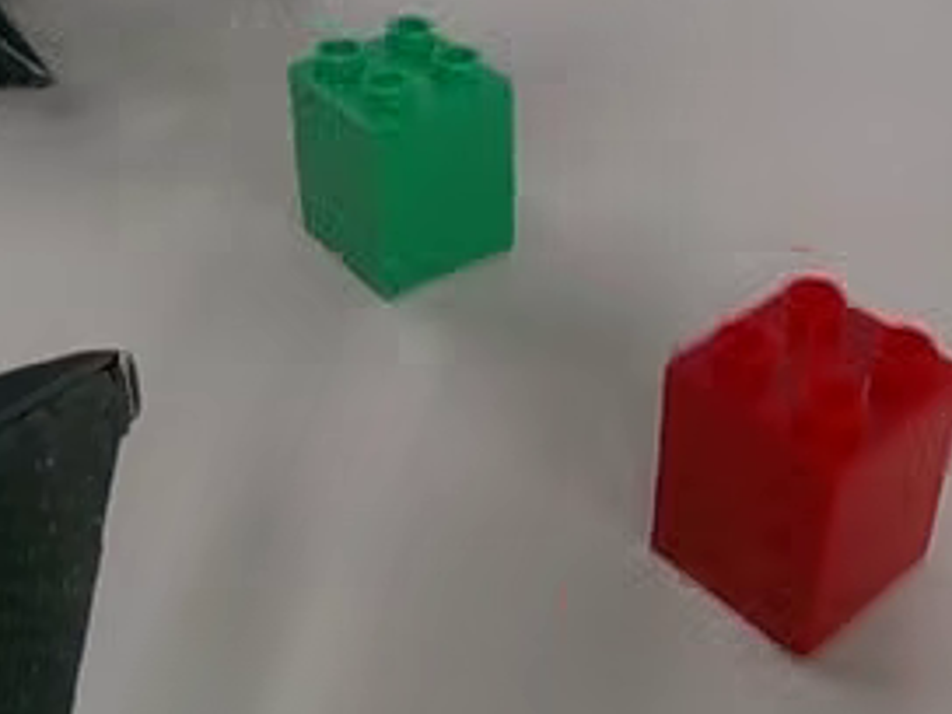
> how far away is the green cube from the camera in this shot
That's 246 mm.
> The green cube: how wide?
I'd estimate 41 mm.
